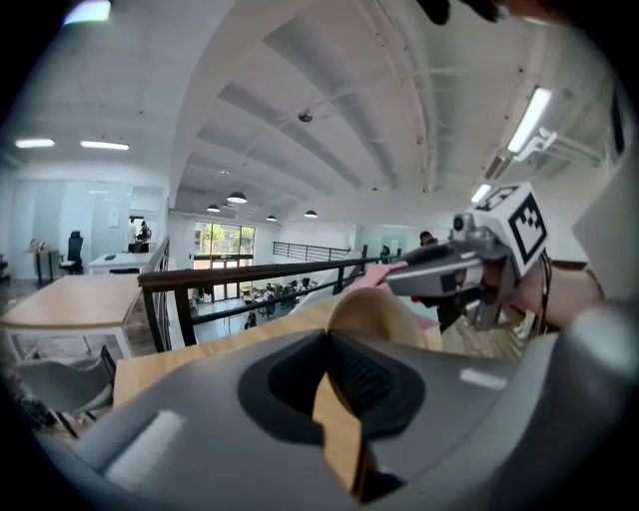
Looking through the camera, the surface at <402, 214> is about 17.9 feet away.
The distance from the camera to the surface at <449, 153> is 8.4 feet.
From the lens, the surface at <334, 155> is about 13.4 feet away.
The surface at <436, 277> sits 0.4 feet from the camera.
